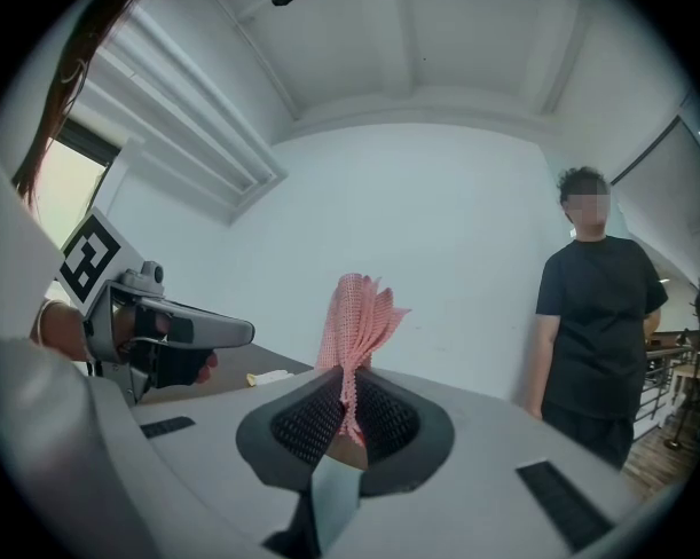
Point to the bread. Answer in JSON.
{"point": null}
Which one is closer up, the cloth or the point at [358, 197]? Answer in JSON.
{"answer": "cloth"}
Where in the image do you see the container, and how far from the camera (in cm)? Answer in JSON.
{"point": null, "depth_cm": null}
